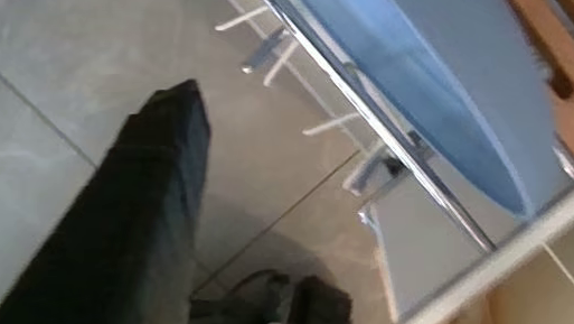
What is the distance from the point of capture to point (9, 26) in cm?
83.2

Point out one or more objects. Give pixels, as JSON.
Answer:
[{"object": "white cups", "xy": [557, 241]}]

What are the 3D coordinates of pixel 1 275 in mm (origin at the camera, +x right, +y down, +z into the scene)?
(-345, 137, 959)

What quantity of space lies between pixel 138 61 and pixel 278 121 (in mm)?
168

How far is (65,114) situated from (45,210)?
126 mm

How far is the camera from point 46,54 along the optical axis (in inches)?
33.10

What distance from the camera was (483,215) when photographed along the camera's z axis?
0.293 meters

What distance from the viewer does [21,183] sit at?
35.53 inches

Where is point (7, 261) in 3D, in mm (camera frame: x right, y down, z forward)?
(-336, 120, 951)

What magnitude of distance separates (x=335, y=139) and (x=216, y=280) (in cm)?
23.6

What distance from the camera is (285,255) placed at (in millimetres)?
906

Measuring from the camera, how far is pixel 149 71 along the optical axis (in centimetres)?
84.0

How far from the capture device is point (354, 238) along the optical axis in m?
0.895

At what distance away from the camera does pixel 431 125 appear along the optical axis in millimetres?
279
